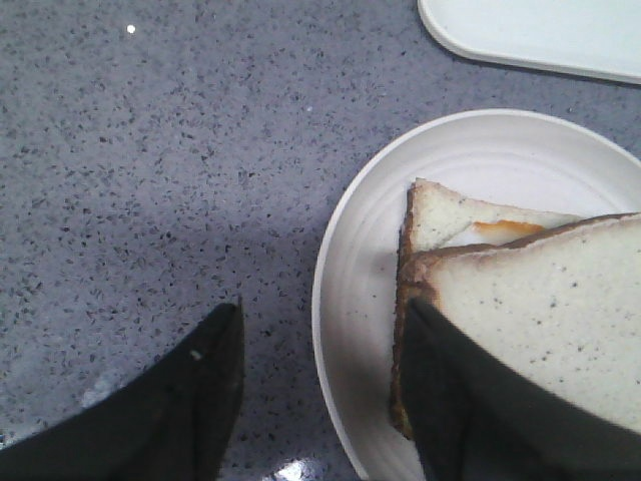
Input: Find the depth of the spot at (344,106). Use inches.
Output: approx. 9.8 inches
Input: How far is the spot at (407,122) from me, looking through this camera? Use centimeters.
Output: approx. 25.2 centimeters
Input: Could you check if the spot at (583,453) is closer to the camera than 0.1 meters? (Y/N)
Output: Y
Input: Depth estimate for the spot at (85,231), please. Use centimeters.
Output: approx. 20.6 centimeters
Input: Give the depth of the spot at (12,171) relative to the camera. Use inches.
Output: approx. 8.2 inches
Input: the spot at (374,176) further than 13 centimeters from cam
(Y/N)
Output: Y
